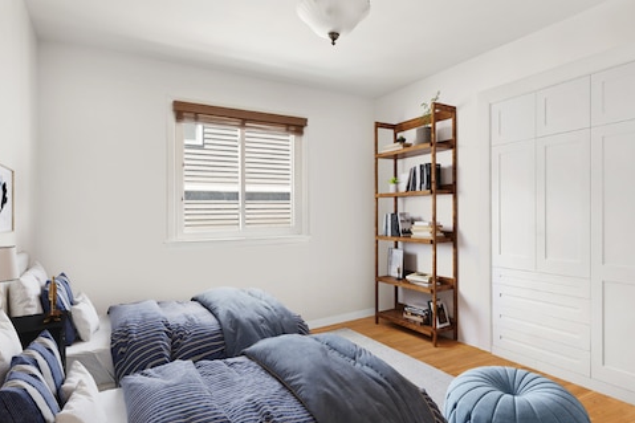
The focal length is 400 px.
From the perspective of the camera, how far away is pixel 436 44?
3461mm

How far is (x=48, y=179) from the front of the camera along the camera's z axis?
3379mm

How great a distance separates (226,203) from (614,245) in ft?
10.9

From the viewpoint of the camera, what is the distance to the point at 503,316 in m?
3.48

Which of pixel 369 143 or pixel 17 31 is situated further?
pixel 369 143

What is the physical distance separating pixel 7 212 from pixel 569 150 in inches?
149

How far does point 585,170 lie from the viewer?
2.87m

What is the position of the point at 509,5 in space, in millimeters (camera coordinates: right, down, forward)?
(1362, -1450, 2814)

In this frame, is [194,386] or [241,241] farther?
[241,241]

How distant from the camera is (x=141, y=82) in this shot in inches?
147

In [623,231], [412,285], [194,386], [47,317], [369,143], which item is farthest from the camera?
[369,143]

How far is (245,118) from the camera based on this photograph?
13.6 feet

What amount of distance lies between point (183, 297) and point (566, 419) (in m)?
3.21

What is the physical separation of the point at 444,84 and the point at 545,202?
1.61 m

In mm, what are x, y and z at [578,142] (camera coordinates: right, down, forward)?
(1936, -509, 2910)

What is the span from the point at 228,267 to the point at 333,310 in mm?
1388

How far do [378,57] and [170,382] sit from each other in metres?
3.19

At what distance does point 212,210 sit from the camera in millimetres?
4065

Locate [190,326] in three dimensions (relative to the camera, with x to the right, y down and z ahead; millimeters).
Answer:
(-858, 783, 2721)

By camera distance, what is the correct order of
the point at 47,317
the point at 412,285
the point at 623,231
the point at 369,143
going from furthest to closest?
the point at 369,143, the point at 412,285, the point at 623,231, the point at 47,317

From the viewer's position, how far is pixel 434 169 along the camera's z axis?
12.5ft

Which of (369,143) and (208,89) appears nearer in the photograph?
(208,89)

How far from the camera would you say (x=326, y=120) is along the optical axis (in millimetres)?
4678
